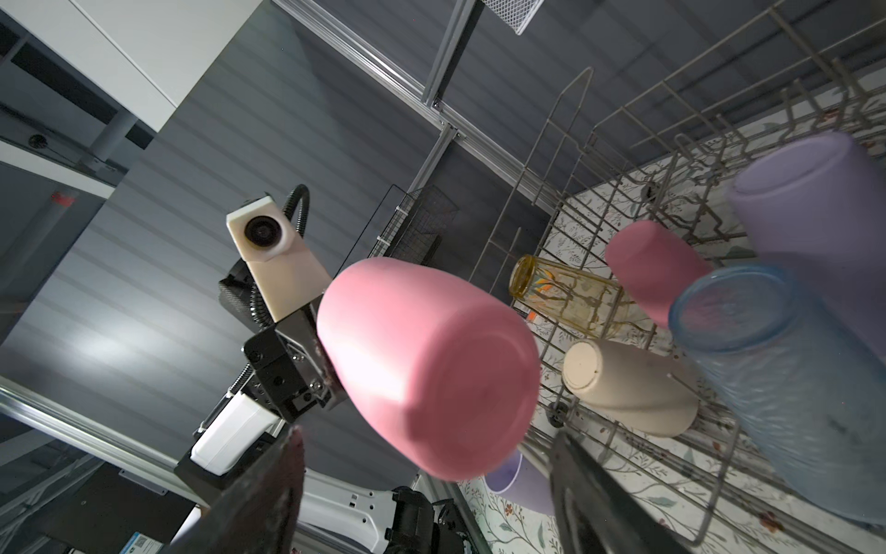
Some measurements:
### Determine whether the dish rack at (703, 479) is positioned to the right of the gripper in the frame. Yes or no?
Yes.

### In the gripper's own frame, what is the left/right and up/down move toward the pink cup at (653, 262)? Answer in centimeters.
To line the gripper up with the pink cup at (653, 262) in its own frame, it should move 23.5 centimeters right and 4.8 centimeters down.

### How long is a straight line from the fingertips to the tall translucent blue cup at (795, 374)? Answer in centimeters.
Roughly 20.5 centimeters.

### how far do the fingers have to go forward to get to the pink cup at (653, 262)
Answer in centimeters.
That'd be 22.1 centimeters.

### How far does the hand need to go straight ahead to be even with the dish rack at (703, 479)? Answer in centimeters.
Something like 11.7 centimeters.

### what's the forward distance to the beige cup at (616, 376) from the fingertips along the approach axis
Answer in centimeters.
Something like 15.0 centimeters.

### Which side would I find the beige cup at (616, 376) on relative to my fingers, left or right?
Right!

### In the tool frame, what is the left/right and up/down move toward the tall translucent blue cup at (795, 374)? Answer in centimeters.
It's 19.4 centimeters right and 3.1 centimeters down in the gripper's frame.

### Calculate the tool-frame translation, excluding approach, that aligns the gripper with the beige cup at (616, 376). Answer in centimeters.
The sideways and vertical offset from the gripper's axis to the beige cup at (616, 376) is 17.7 centimeters right and 12.2 centimeters down.

